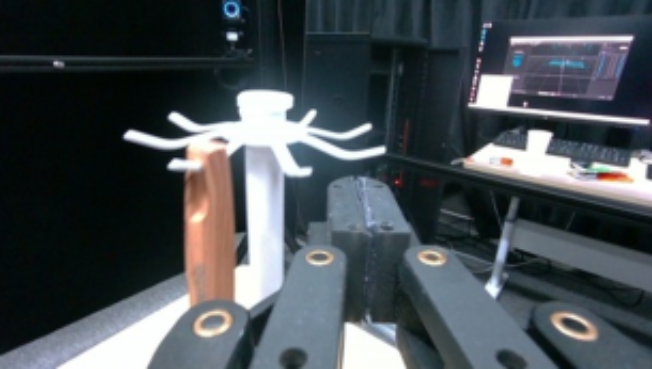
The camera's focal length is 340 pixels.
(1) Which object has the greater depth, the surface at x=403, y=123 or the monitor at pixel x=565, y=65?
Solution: The more distant is the surface at x=403, y=123.
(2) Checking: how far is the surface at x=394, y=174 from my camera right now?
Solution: 2.13 m or so.
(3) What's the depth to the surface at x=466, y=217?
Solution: It's about 2.21 m away.
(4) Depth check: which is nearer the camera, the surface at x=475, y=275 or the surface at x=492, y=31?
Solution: The surface at x=492, y=31, it seems.
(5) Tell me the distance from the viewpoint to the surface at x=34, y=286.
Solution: About 1.11 m from the camera.
